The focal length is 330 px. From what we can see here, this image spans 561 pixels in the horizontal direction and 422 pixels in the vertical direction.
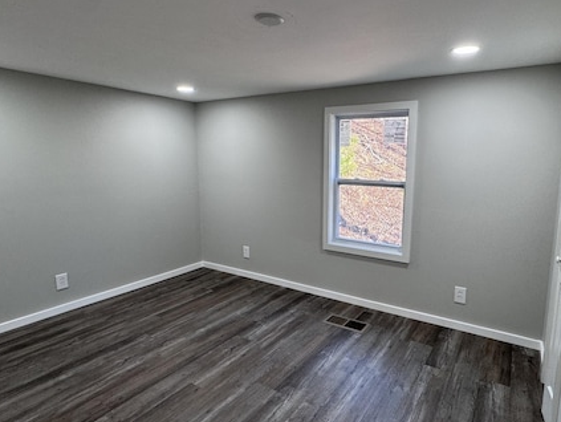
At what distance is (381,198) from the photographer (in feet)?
10.6

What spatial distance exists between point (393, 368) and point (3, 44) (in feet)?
11.2

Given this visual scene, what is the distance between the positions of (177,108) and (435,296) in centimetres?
370

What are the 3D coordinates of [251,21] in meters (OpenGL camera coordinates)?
(-0.13, 0.98, -1.74)

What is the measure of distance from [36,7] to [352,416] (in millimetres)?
2723

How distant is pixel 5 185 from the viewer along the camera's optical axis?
3.17 meters

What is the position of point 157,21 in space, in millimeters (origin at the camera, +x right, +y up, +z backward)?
(-618, 989, -1822)

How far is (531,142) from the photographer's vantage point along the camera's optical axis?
2.29 m

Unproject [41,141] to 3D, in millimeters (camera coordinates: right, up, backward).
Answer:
(-2097, 634, -3313)

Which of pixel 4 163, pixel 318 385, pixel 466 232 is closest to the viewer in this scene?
pixel 318 385

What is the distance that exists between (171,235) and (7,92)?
2093 millimetres

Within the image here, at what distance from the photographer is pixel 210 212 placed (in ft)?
15.4

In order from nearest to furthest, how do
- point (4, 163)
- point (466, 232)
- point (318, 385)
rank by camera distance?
point (318, 385) → point (466, 232) → point (4, 163)

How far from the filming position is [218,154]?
4415 millimetres

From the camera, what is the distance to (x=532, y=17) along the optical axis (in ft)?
4.84

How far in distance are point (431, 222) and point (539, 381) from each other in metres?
1.39

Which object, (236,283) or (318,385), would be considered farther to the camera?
(236,283)

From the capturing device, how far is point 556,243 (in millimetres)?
2111

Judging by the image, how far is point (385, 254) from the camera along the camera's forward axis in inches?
125

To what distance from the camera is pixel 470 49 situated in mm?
1963

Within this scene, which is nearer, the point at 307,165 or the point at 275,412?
the point at 275,412

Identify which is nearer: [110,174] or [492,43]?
[492,43]

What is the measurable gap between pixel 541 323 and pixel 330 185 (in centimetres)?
222
